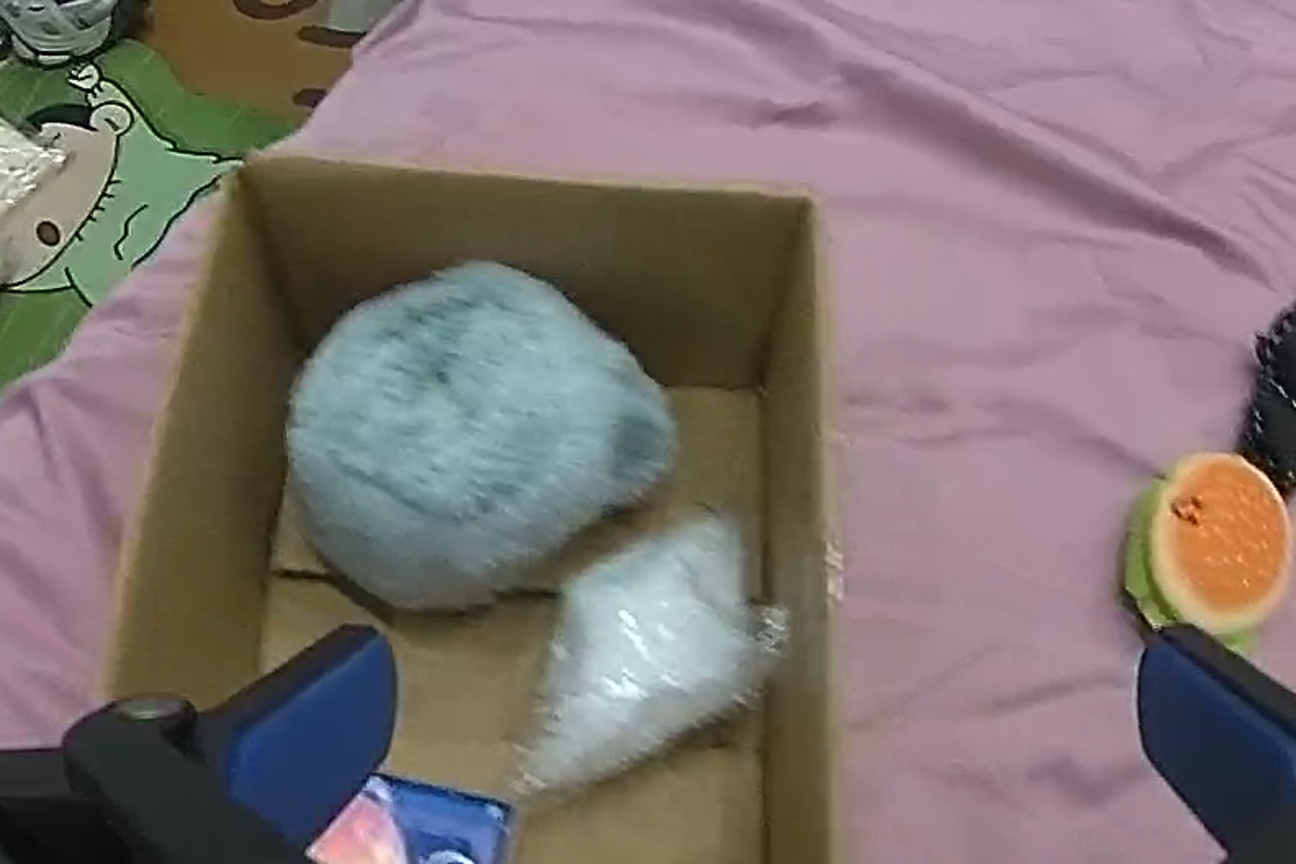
The side of the image the fluffy grey-blue plush @ (472,421) must move toward to reach the cardboard box @ (707,858) is the right.
The cardboard box @ (707,858) is the target; the vertical direction the fluffy grey-blue plush @ (472,421) needs to travel in the image is down.
